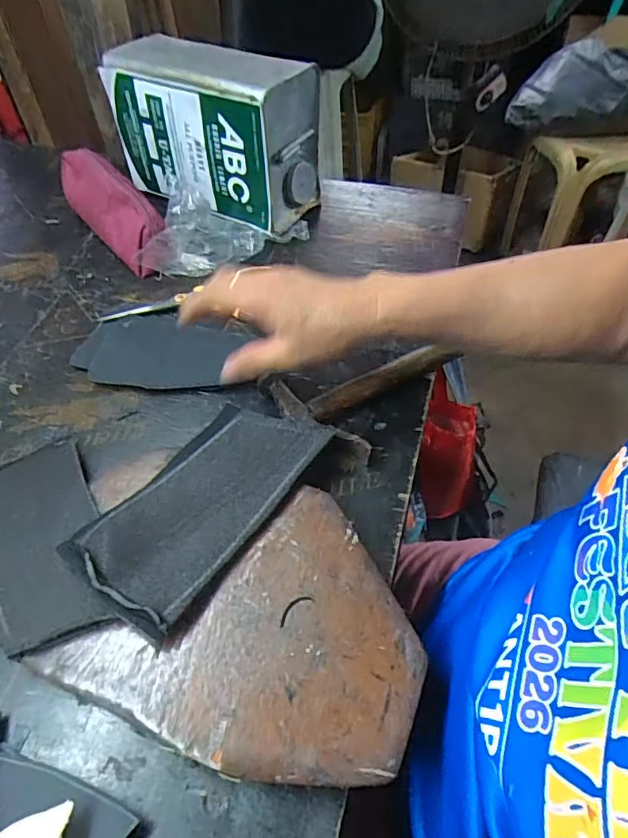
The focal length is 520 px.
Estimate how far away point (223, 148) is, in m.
0.573
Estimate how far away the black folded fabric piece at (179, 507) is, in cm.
36.5
